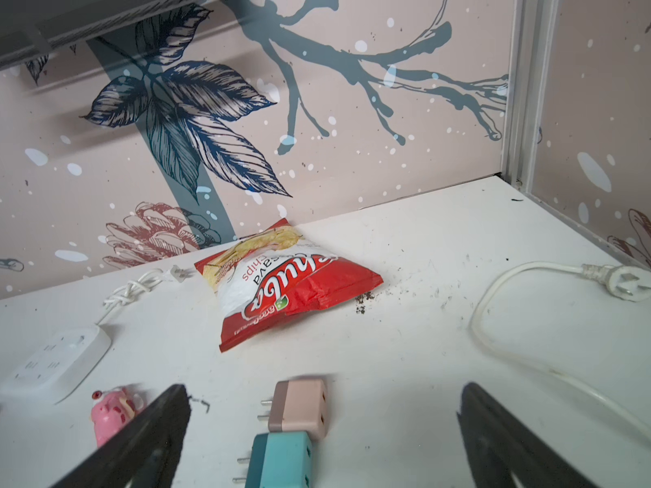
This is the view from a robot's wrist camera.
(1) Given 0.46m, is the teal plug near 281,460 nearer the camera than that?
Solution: Yes
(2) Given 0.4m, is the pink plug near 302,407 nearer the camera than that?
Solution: Yes
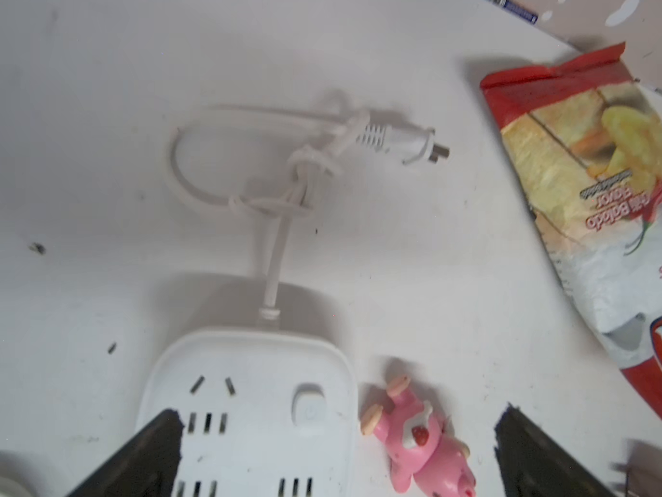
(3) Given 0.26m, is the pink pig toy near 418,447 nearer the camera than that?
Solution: Yes
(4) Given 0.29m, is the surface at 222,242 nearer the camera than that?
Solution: Yes
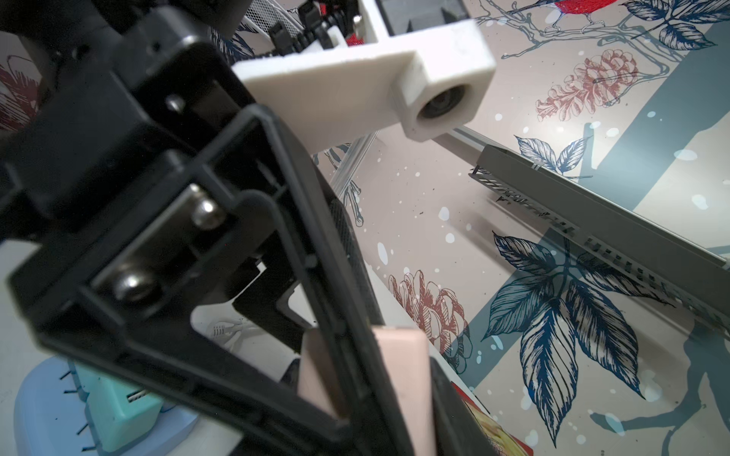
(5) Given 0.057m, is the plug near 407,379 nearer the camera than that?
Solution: No
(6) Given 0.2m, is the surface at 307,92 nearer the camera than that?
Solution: Yes
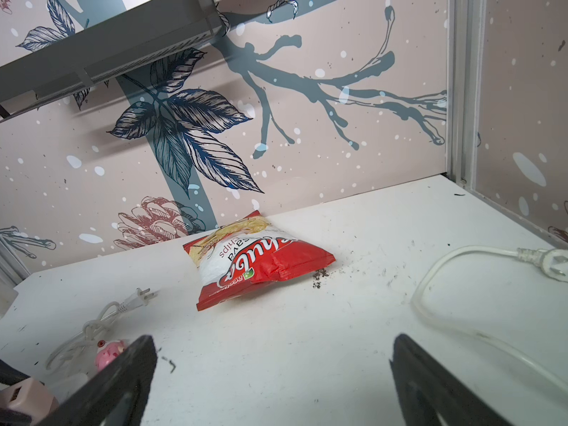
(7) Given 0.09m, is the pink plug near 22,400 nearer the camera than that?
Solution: No
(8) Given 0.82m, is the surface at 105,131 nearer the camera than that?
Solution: Yes
